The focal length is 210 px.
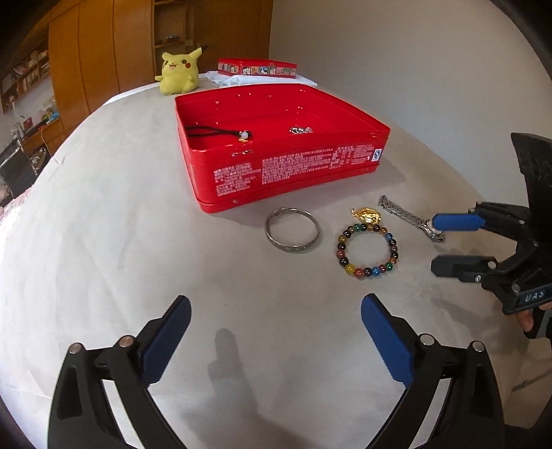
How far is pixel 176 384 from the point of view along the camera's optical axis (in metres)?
0.099

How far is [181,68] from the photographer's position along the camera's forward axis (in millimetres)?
430

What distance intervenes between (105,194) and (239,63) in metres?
0.611

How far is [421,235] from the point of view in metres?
0.200

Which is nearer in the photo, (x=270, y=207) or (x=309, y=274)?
(x=309, y=274)

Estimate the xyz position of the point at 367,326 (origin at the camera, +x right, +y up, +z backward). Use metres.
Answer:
(0.049, -0.049, -0.098)

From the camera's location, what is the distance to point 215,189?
0.176 m

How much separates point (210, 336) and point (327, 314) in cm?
8.3

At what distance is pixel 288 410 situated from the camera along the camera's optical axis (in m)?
0.097

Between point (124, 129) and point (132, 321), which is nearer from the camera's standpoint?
point (132, 321)

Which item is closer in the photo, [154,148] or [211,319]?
[211,319]

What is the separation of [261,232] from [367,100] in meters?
1.381

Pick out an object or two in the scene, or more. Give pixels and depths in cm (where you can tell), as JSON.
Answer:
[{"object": "silver watch", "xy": [411, 218], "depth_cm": 21.5}, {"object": "yellow Pikachu plush", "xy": [178, 71], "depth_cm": 43.2}, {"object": "black cord pendant", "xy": [221, 132]}, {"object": "multicolour bead bracelet", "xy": [367, 251]}, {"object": "red tin box", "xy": [293, 180], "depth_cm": 21.1}, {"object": "silver bangle", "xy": [293, 230]}]

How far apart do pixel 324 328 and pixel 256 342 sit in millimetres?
48

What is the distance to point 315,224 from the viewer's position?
0.639 ft

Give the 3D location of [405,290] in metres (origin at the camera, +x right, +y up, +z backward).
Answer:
(0.114, -0.049, -0.156)

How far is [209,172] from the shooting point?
160mm

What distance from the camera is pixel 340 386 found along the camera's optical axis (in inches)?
4.24
